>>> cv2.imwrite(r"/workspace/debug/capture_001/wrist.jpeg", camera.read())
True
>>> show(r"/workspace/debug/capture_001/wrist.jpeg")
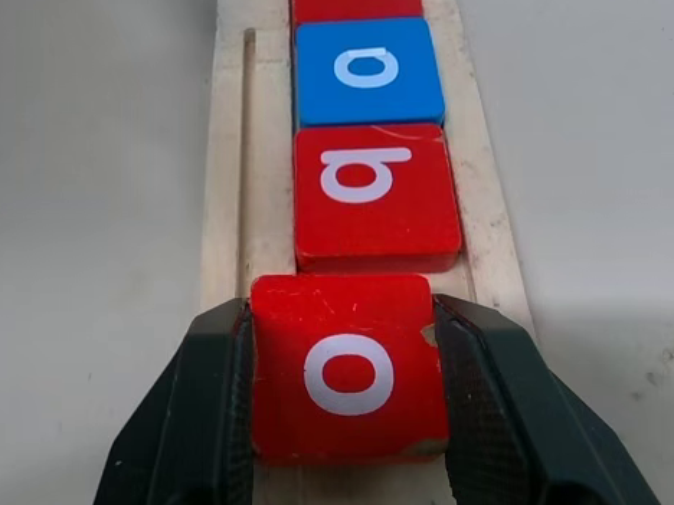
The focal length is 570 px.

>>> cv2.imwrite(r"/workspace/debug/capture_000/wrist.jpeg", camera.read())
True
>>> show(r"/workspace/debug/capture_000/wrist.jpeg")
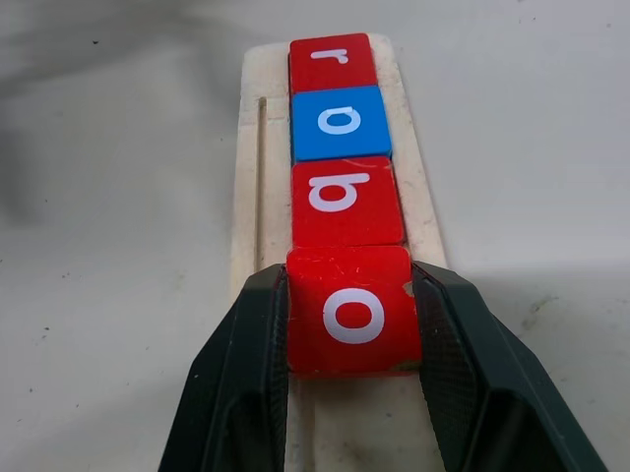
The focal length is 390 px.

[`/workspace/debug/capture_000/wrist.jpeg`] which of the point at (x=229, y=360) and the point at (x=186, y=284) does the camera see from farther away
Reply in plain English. I think the point at (x=186, y=284).
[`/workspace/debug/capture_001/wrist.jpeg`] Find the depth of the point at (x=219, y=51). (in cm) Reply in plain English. Around 13.7 centimeters.
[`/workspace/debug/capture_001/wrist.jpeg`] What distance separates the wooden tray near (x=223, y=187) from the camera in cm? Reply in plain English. Approximately 12.0 centimeters.
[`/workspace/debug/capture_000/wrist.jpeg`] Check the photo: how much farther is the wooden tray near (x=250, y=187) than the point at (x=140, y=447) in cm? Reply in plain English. Approximately 3.1 centimeters.
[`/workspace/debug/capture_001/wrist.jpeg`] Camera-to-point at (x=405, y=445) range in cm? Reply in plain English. About 8.6 centimeters from the camera.
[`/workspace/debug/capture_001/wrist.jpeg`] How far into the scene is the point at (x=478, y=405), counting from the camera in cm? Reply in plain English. Somewhere near 7.5 centimeters.
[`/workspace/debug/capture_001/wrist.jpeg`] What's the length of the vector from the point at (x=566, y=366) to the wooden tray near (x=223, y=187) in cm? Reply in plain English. The distance is about 7.5 centimeters.
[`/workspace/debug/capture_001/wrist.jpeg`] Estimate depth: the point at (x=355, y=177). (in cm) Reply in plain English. Roughly 11.3 centimeters.
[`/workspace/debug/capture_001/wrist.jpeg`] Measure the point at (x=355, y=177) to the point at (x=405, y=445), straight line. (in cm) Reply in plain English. Straight line: 5.2 centimeters.
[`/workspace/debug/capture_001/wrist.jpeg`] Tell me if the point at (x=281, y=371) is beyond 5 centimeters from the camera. Yes.
